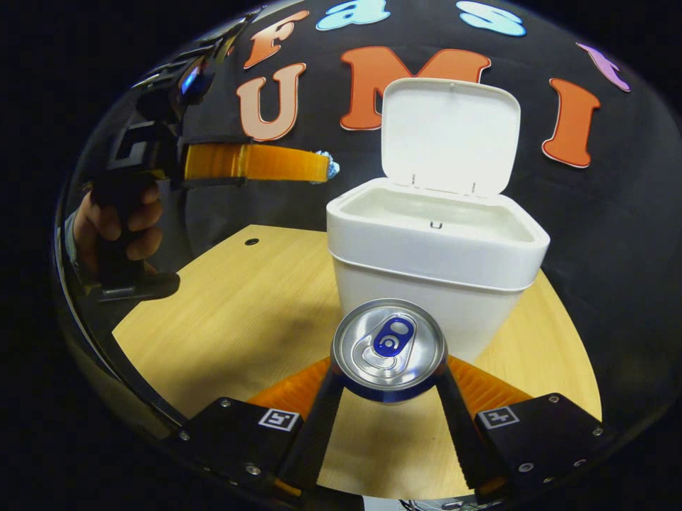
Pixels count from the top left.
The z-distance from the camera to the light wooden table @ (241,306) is 39.0 cm.
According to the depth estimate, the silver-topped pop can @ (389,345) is 11.5 cm from the camera.
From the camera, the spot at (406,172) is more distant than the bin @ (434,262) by 15.2 cm.
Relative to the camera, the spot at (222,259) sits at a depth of 55.7 cm.
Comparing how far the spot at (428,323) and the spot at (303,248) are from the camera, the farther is the spot at (303,248).
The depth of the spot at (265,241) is 64.8 cm.
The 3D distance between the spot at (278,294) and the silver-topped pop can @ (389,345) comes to 34.2 cm.
